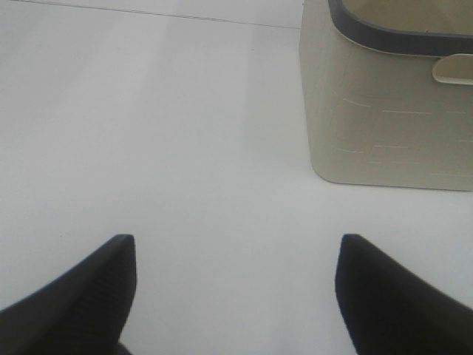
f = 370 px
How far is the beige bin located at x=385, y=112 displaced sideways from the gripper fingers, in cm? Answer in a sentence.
The sideways correction needed to align the end effector with the beige bin located at x=385, y=112 is 14.5 cm right.

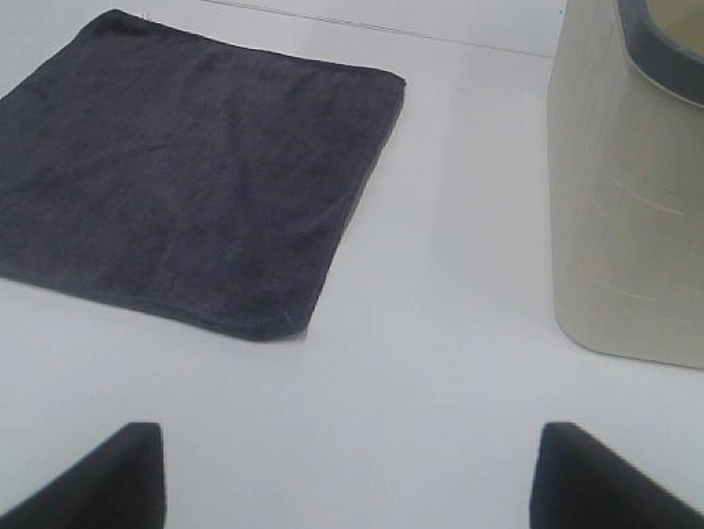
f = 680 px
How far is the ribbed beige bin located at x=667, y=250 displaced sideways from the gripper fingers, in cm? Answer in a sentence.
The sideways correction needed to align the end effector with the ribbed beige bin located at x=667, y=250 is 17.0 cm right.

